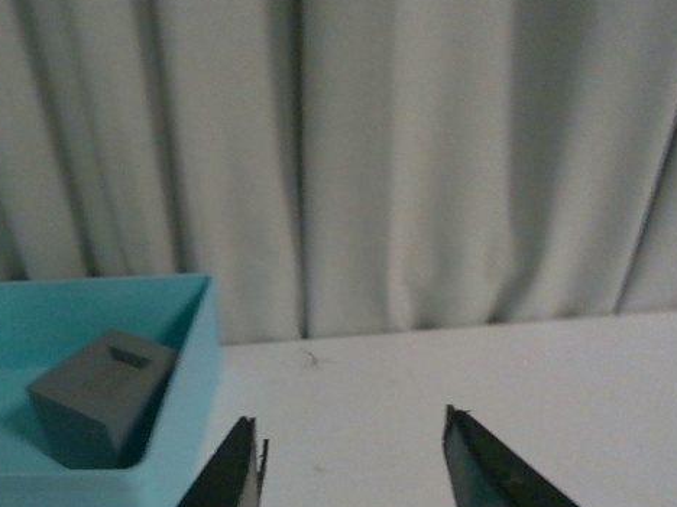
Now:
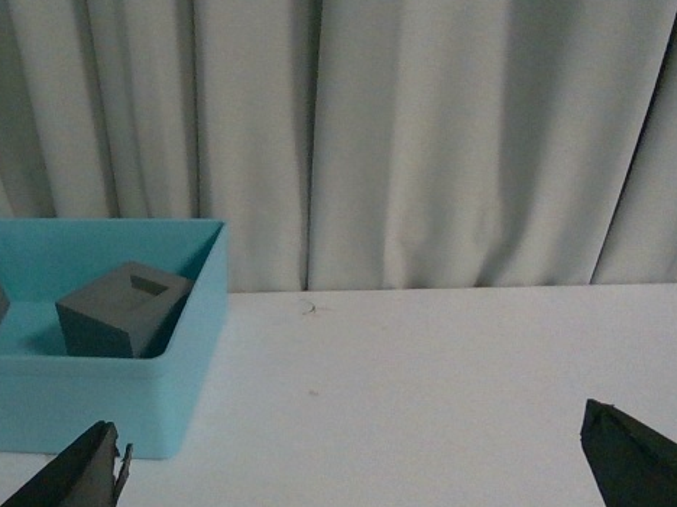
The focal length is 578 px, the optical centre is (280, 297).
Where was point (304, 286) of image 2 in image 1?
[303, 334]
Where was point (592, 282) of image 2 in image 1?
[617, 311]
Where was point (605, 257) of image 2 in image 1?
[631, 284]
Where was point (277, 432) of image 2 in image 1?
out of view
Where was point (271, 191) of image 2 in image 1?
[260, 237]
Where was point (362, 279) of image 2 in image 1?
[366, 322]
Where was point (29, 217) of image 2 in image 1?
[0, 278]
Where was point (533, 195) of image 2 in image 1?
[548, 225]
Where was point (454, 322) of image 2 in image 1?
[470, 369]
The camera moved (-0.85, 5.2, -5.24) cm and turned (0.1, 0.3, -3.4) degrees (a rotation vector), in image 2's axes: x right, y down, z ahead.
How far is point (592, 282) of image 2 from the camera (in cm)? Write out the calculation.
Match in image 1: (617, 311)
Lens distortion: small
With the camera's turn undone = (617, 311) rotated by (-0.1, -0.3, 3.4) degrees = (612, 332)
Disparity in y = 332 - 282 = 50 px
Pixels from centre = 332 - 297 = 35 px
Depth = (focal length * move down - pixels from centre * move ahead) / disparity = (578 * 5.2 - 35 * (-5.24)) / 50 = (3005.6 - (-183.4)) / 50 = 3189 / 50 = 63.8 cm
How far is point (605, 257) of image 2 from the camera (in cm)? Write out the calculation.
Match in image 1: (631, 284)
Lens distortion: small
With the camera's turn undone = (631, 284) rotated by (-0.1, -0.3, 3.4) degrees = (627, 306)
Disparity in y = 306 - 257 = 49 px
Pixels from centre = 306 - 297 = 9 px
Depth = (focal length * move down - pixels from centre * move ahead) / disparity = (578 * 5.2 - 9 * (-5.24)) / 49 = (3005.6 - (-47.16)) / 49 = 3052.76 / 49 = 62.3 cm
